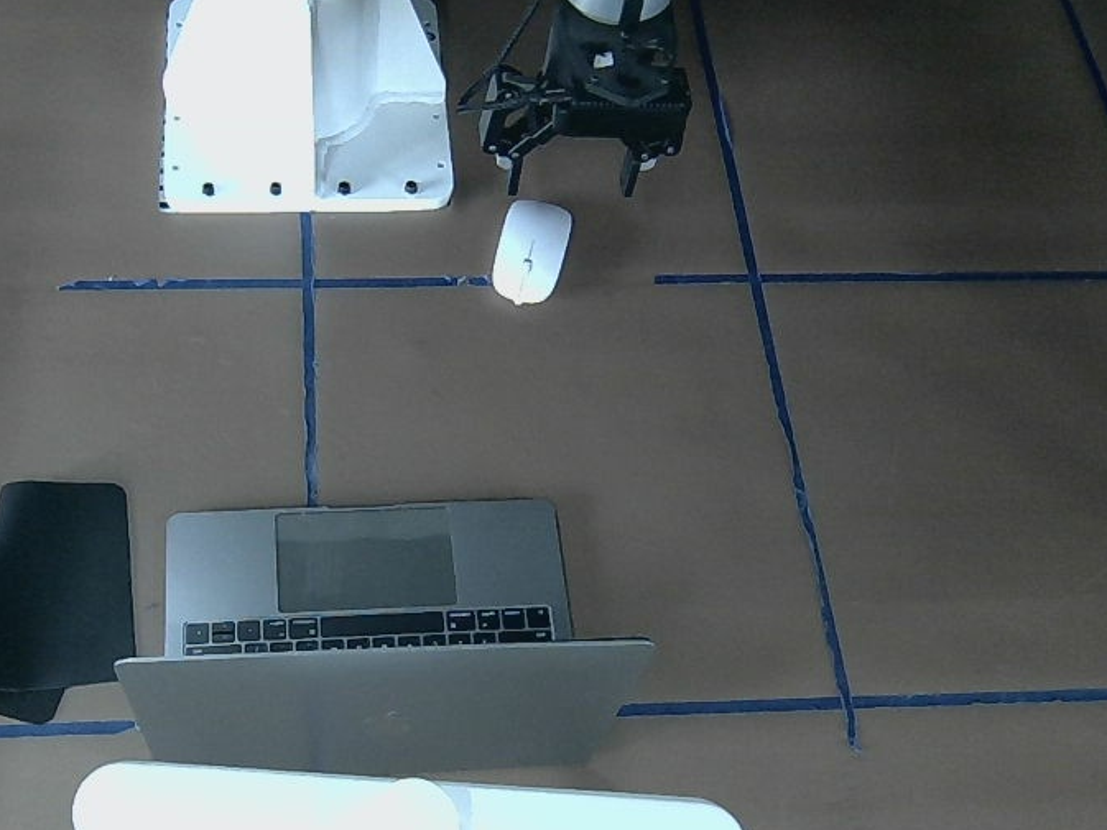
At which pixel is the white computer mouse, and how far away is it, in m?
(535, 237), 1.001 m
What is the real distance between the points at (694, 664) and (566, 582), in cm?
11.5
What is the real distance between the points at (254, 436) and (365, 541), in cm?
13.6
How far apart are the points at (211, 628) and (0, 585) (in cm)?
16.0
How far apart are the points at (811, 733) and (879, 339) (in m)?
0.38
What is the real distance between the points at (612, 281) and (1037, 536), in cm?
41.1
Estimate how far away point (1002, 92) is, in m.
1.13
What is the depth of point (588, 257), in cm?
101.6
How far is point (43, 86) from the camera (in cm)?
107.4
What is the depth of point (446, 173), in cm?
103.9
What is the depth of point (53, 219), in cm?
101.5
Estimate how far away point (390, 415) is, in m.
0.94
